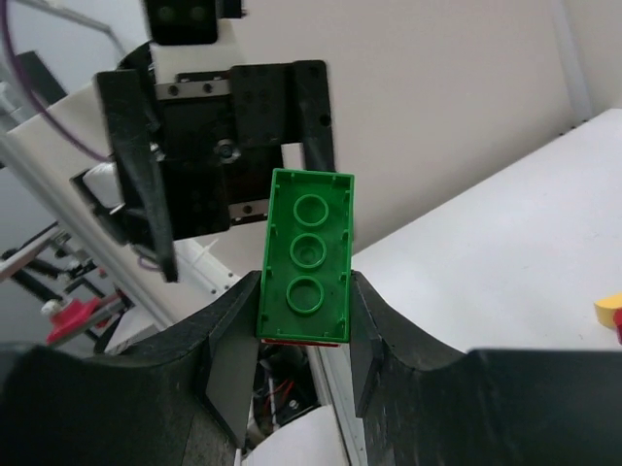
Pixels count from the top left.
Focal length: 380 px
> Which is horizontally closer to the right edge of the image, the yellow block at pixel column 605, row 308 or the green brick at pixel column 305, row 279? Return JSON.
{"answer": "the yellow block"}
> If the arm adds an item to the right end of the row formed by the green brick at pixel column 305, row 279 and the yellow block at pixel column 605, row 308, which one does it go next to, the green brick at pixel column 305, row 279 or the yellow block at pixel column 605, row 308? Return JSON.
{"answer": "the yellow block"}
> If a photographer sorted just the yellow block at pixel column 605, row 308 and the green brick at pixel column 305, row 279 into near and far layers, would the green brick at pixel column 305, row 279 go in the background or the foreground? Return JSON.
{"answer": "the foreground"}
